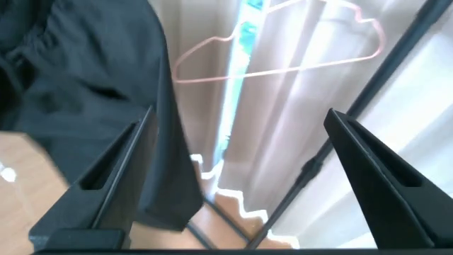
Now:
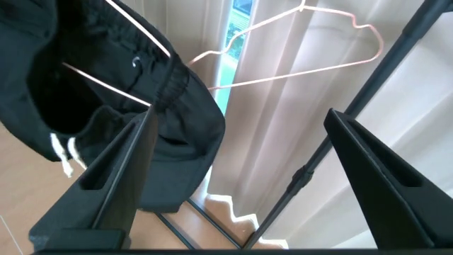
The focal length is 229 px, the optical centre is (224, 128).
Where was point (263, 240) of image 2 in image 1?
[272, 236]
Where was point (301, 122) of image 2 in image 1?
[312, 116]
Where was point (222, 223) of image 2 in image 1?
[232, 218]
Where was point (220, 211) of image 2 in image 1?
[230, 206]
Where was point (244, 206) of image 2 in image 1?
[254, 201]
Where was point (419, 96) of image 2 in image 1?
[435, 89]
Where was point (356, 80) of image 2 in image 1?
[369, 73]
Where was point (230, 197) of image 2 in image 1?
[240, 192]
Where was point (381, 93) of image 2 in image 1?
[395, 85]
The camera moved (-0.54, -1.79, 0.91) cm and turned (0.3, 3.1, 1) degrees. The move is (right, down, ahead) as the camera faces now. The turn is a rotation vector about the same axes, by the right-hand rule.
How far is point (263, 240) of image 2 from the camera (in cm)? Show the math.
Match in image 1: (272, 236)
Lens distortion: small
Corrected for the turn = (272, 236) rotated by (-0.3, -3.1, -1) degrees = (261, 236)
Disparity in y = 236 − 240 = -4 px, too small to triangulate
Depth ≈ 119.7 cm
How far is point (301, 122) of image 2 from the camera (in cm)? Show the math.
Match in image 1: (312, 116)
Lens distortion: small
Corrected for the turn = (312, 116) rotated by (-0.3, -3.1, -1) degrees = (298, 116)
Disparity in y = 116 − 122 = -6 px, too small to triangulate
Depth ≈ 73.1 cm
